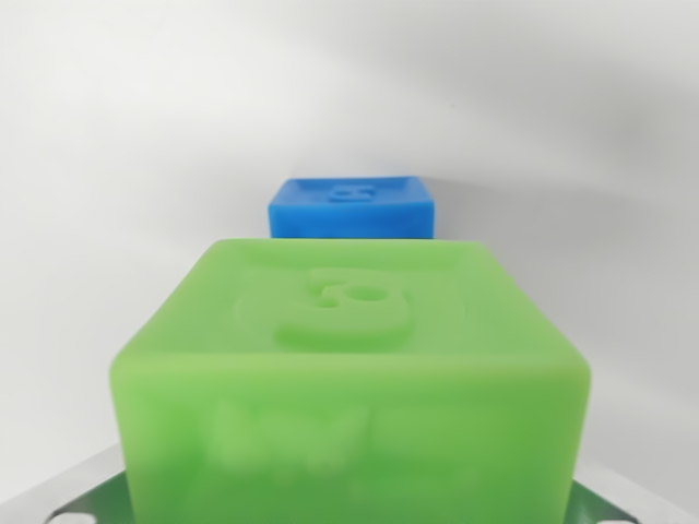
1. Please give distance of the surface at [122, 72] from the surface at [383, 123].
around 4.1 inches
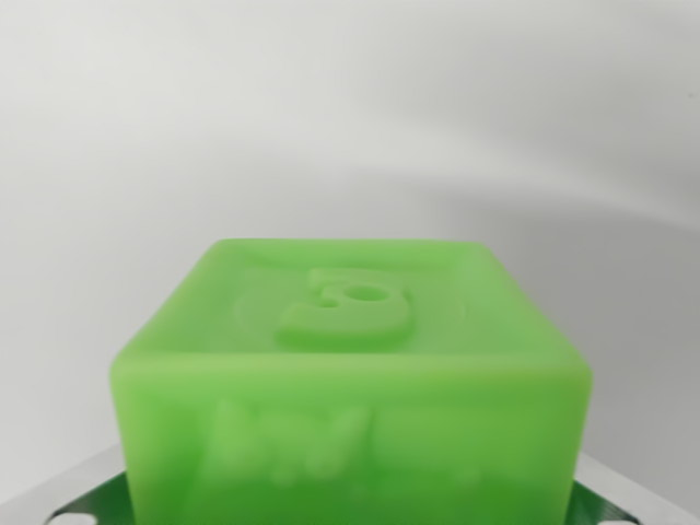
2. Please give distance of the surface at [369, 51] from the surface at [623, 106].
around 3.7 inches
